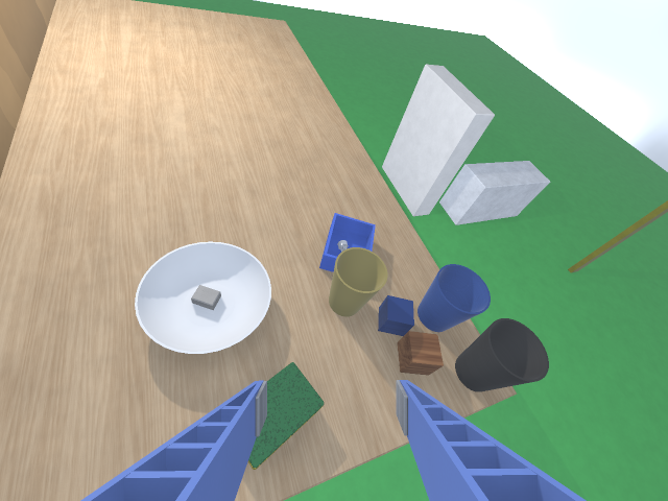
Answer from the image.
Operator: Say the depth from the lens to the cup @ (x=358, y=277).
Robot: ~53.6 centimetres
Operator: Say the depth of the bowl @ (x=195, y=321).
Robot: ~46.7 centimetres
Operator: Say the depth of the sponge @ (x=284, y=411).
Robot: ~39.0 centimetres
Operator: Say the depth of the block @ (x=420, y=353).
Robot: ~46.9 centimetres
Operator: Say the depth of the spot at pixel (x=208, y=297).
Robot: ~47.6 centimetres
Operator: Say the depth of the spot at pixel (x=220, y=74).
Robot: ~91.7 centimetres
